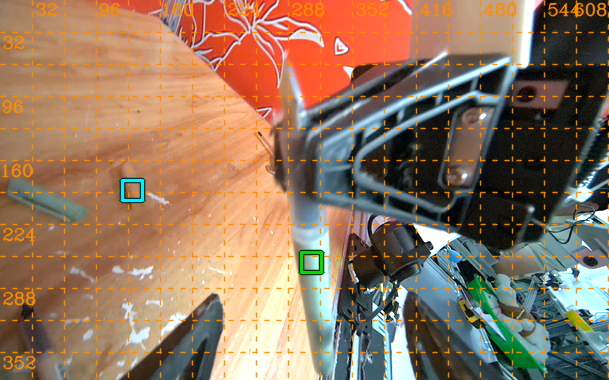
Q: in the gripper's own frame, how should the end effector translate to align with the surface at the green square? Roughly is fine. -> 0 cm to the right, 4 cm up.
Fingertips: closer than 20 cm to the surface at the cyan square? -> No.
